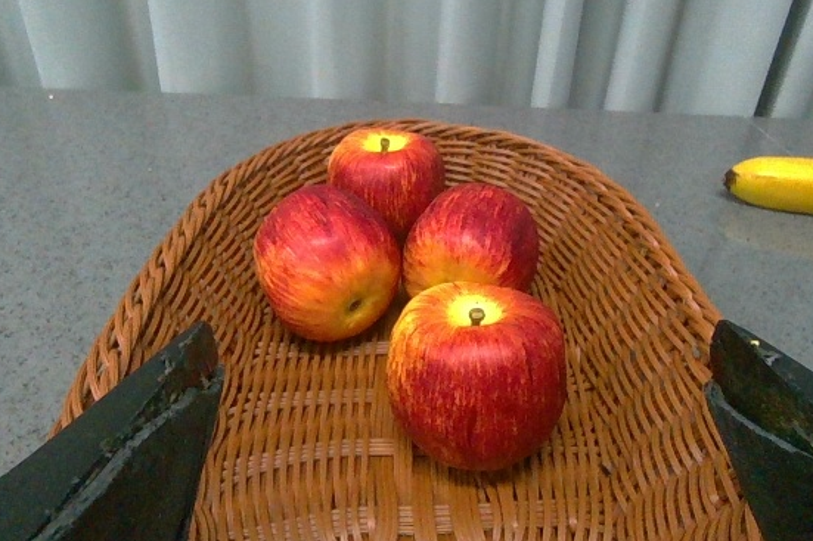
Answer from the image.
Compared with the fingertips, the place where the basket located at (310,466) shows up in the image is lower.
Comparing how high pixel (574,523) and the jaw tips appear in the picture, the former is lower.
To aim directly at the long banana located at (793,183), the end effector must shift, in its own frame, down.
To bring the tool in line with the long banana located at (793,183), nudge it right.
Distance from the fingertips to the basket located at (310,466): 16 centimetres.
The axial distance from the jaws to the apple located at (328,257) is 14 centimetres.
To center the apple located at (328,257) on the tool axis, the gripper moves 4 centimetres to the left and 8 centimetres down.
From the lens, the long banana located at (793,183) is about 43 centimetres away.
